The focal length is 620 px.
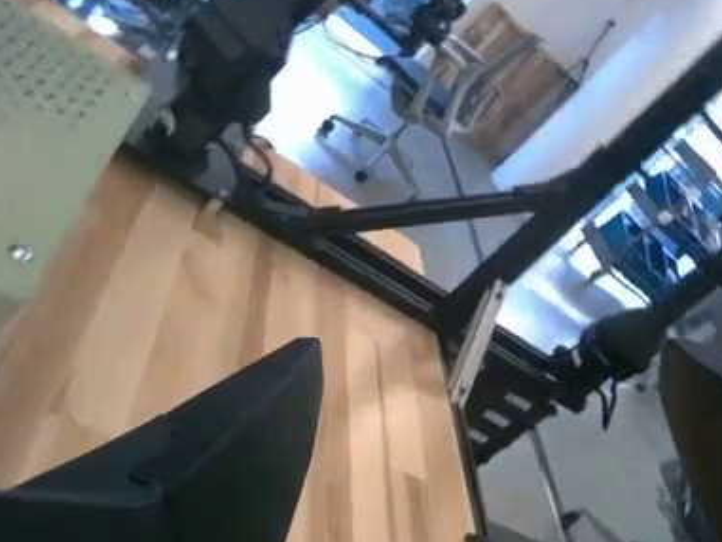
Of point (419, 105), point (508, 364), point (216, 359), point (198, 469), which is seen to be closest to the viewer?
point (198, 469)

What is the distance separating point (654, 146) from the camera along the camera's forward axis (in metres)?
0.60

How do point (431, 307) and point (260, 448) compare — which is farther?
point (431, 307)

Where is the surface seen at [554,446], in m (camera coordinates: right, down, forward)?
(0.832, 0.755, 2.564)

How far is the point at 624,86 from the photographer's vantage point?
13.606 feet

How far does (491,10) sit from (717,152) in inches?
81.46

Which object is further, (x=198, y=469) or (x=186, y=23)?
(x=186, y=23)

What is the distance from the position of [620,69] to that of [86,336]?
4521mm

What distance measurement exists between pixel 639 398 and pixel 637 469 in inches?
33.34

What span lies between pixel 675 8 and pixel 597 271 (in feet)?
6.37

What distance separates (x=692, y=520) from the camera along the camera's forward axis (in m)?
1.86

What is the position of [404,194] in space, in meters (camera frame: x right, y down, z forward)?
(0.246, -0.419, 3.350)

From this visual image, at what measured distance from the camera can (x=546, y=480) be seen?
234.6cm

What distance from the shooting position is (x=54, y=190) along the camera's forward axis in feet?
1.00

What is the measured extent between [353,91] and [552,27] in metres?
1.61

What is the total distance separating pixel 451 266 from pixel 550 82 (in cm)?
206.2

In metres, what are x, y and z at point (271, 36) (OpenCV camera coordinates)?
(-0.077, -0.207, 0.552)

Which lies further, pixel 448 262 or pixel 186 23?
pixel 448 262

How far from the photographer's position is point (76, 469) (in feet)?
0.22

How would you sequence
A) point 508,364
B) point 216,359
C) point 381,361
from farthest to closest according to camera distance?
1. point 508,364
2. point 381,361
3. point 216,359

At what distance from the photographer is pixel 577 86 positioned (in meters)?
4.37

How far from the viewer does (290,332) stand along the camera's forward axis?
0.57 m

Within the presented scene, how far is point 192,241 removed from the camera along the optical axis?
0.57 m
